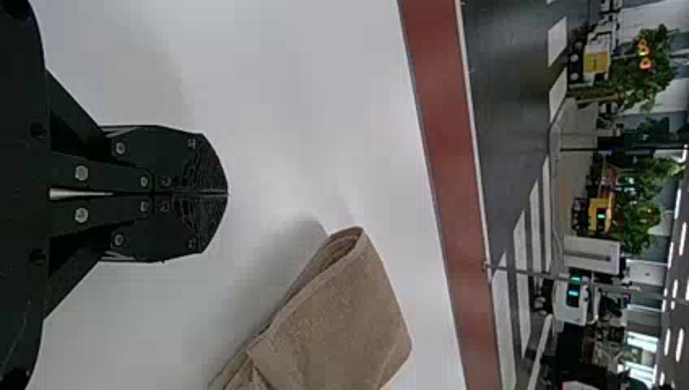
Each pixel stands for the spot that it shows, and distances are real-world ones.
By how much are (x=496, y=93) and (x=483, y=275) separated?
6.061 feet

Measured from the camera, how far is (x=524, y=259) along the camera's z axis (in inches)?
193.55

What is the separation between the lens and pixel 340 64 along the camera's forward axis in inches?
14.74

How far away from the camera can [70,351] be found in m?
0.20

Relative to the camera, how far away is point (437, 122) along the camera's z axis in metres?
2.48

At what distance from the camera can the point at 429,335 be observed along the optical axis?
1.912ft

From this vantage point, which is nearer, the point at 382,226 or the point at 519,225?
the point at 382,226

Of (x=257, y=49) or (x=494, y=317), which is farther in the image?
(x=494, y=317)

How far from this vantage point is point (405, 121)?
481mm

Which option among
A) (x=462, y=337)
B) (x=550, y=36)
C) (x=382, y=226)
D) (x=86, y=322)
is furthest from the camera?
(x=550, y=36)

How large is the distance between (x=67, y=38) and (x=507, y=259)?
4.65m

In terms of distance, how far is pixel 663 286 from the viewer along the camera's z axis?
11843 mm

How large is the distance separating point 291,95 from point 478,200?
10.558 feet

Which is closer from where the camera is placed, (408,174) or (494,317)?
(408,174)

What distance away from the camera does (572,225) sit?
832.5 centimetres

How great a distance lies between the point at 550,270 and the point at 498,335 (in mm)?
3362

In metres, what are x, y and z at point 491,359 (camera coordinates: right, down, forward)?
(1.641, 1.861, 3.904)

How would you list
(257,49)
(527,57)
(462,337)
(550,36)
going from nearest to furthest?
(257,49) < (462,337) < (527,57) < (550,36)

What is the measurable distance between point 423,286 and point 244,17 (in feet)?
1.47

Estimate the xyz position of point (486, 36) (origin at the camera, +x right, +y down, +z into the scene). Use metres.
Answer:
(1.315, -1.456, 3.238)

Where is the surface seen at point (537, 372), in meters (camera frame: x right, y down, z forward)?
(3.473, 3.242, 6.292)

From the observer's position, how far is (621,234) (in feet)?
28.85

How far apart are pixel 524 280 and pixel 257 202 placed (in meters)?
5.57
